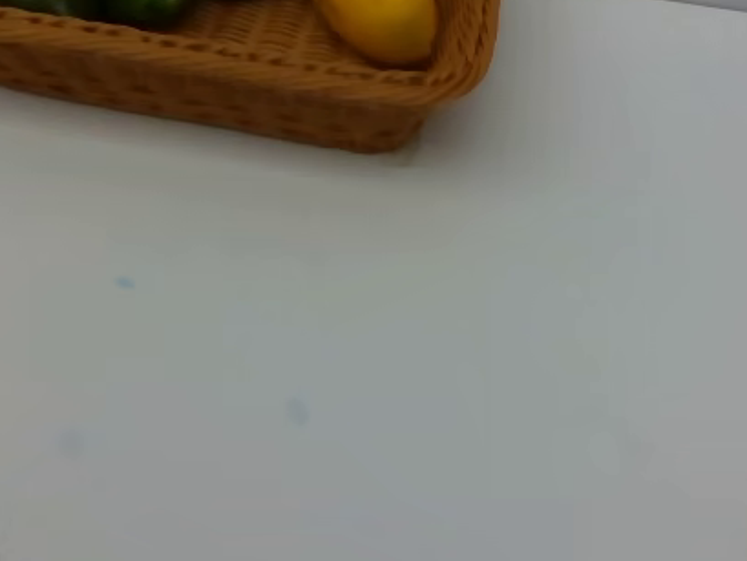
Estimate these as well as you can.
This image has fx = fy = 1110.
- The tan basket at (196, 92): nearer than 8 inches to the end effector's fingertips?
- no
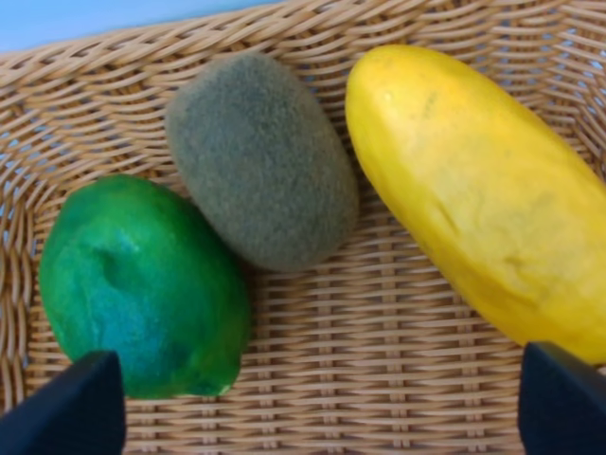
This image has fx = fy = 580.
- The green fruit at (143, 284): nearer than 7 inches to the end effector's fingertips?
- yes
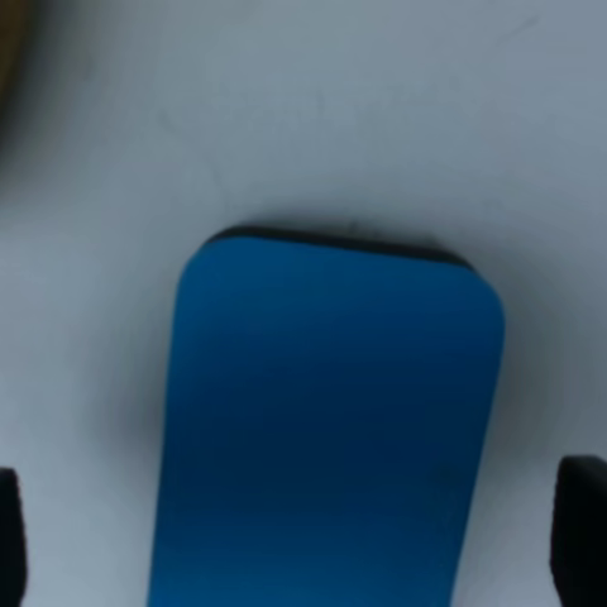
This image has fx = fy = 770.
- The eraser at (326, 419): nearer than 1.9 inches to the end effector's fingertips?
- yes
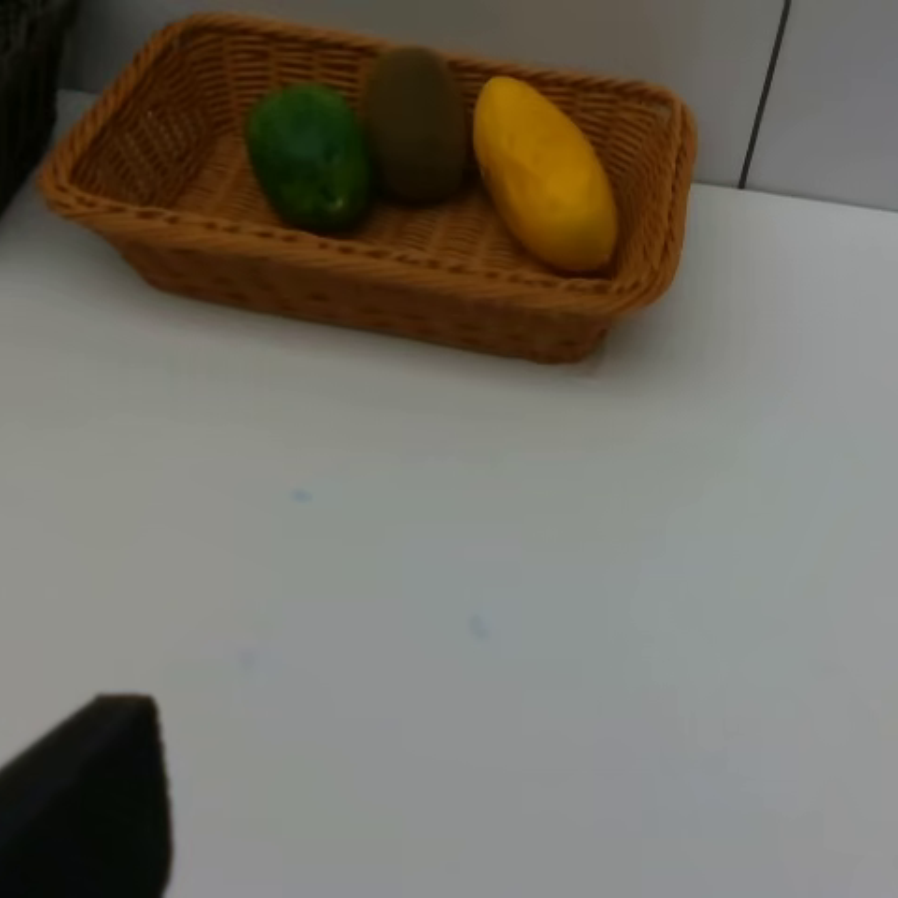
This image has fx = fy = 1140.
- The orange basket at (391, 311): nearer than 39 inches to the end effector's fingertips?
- yes
